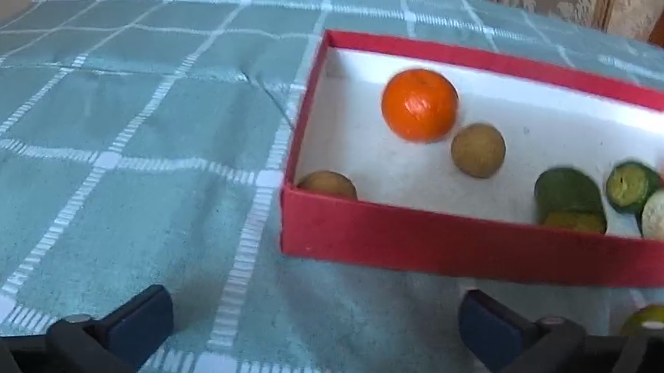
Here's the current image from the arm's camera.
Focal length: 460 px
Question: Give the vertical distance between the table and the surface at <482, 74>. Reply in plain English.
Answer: The surface at <482, 74> is 0.7 inches above the table.

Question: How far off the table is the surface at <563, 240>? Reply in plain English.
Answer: Measured up from the table, the surface at <563, 240> is at 1.1 inches.

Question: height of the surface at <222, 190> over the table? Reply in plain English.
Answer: Relative to the table, the height of the surface at <222, 190> is 0.0 inches.

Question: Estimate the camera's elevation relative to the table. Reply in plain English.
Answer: The camera is 5.3 inches above the table.

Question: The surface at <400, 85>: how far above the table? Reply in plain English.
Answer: The surface at <400, 85> is 1.4 inches above the table.

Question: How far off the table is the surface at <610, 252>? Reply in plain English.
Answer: Relative to the table, the height of the surface at <610, 252> is 1.0 inches.

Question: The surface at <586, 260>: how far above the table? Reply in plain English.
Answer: The surface at <586, 260> is 0.8 inches above the table.

